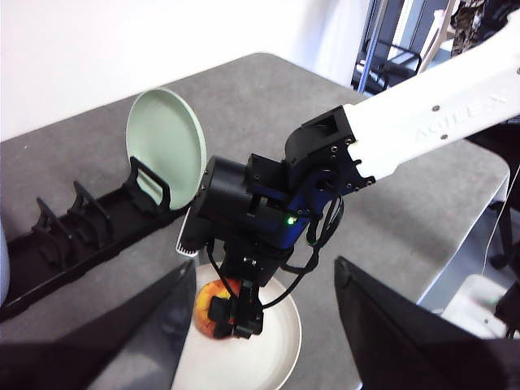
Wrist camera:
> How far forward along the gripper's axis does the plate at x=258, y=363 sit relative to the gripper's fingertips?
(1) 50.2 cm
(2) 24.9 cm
2
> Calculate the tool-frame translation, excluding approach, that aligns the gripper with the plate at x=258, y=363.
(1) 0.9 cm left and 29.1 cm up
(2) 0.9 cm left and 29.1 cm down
2
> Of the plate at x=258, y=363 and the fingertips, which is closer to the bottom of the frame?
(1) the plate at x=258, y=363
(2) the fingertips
1
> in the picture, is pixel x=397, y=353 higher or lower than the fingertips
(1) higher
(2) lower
2
